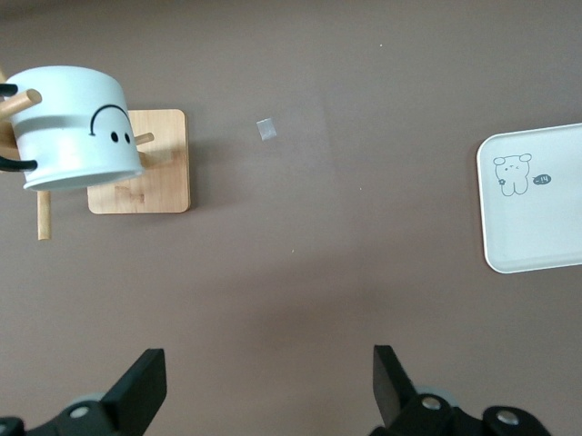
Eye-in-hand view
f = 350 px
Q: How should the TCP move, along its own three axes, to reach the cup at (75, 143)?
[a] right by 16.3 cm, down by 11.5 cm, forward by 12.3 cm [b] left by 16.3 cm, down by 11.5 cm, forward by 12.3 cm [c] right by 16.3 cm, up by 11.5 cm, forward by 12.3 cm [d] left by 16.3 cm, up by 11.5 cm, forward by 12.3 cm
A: d
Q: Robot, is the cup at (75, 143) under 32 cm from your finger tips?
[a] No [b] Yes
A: b
